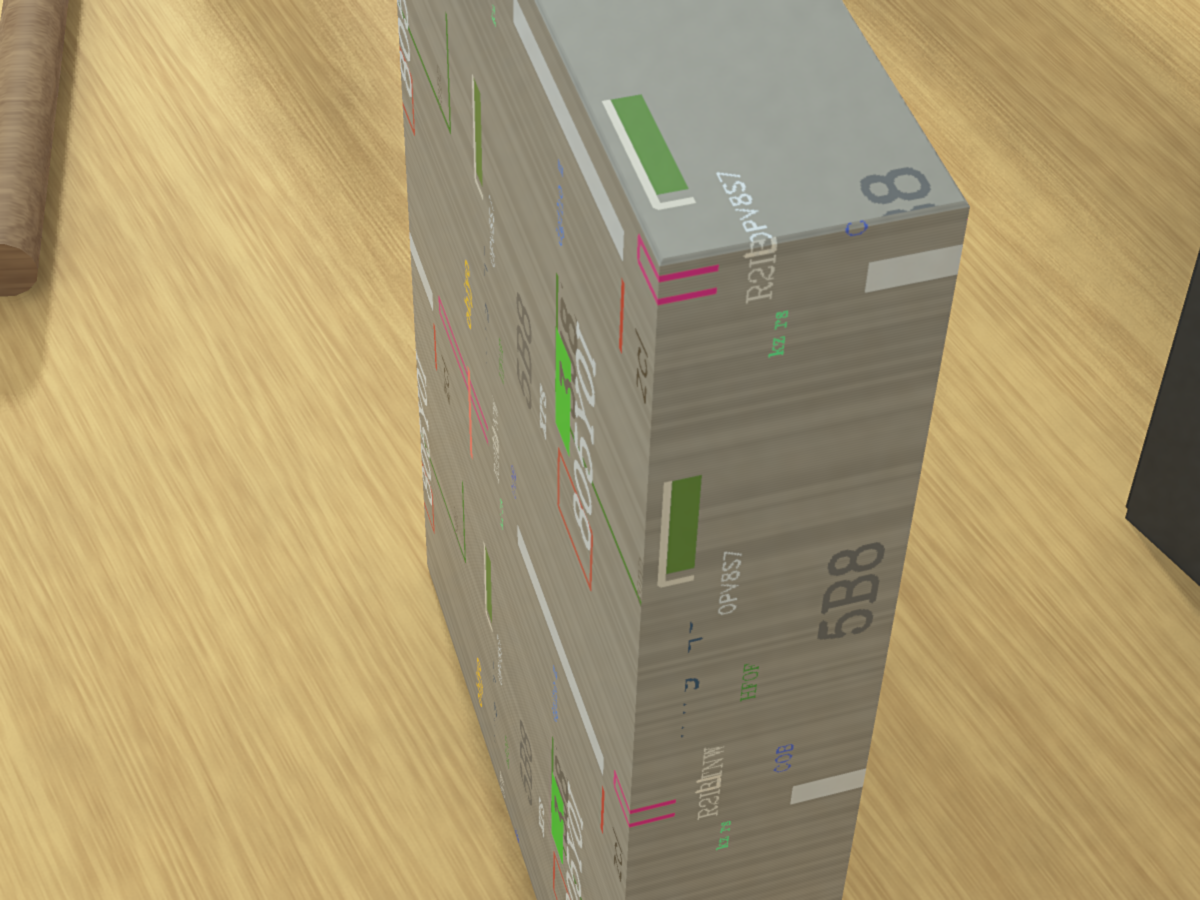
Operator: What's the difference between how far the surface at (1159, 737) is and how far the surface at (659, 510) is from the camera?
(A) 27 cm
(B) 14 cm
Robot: A
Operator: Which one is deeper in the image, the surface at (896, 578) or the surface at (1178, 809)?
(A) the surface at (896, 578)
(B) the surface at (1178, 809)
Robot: B
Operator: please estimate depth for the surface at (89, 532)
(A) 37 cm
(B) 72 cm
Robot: B
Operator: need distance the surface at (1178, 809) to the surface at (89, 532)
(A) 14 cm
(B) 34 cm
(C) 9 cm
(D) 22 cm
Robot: B
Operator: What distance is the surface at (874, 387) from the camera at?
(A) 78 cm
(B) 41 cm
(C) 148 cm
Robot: B
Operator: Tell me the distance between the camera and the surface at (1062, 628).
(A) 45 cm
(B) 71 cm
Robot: B
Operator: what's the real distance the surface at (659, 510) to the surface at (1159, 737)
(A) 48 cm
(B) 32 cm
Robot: B
